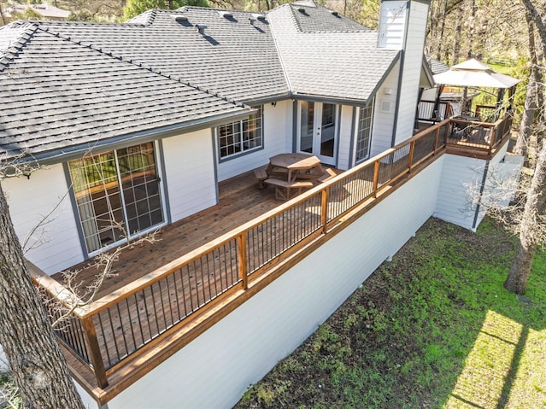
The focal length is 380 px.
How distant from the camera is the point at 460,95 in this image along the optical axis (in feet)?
60.7

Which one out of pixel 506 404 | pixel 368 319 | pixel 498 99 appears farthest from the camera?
pixel 498 99

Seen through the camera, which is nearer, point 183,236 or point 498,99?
point 183,236

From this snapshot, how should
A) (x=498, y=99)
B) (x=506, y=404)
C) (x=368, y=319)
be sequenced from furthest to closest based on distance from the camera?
(x=498, y=99) → (x=368, y=319) → (x=506, y=404)

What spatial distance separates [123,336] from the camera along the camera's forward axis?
442cm

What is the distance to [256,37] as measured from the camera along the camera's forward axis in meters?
12.4

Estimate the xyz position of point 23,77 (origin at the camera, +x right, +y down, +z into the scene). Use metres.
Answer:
(-4.00, -2.04, 6.16)

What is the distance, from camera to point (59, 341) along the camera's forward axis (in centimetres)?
454

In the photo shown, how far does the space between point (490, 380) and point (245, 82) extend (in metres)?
8.28

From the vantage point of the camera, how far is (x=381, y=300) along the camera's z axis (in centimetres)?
877

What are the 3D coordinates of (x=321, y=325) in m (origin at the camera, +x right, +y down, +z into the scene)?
(0.99, 2.46, 7.78)

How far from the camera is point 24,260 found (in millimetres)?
3368

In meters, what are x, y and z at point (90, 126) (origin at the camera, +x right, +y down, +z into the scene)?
(-2.75, -1.17, 5.77)

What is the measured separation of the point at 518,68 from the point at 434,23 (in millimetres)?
8138

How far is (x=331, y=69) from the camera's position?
10.4 m

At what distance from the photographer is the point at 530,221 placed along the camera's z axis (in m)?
9.21

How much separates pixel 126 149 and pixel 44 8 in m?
41.4

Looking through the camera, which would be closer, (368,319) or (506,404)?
(506,404)

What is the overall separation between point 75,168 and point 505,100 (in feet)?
34.4

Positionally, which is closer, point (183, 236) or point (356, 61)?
point (183, 236)

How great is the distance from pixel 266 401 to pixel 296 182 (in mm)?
4666

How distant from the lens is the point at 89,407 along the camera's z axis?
429 centimetres

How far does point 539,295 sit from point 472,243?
2.29 m
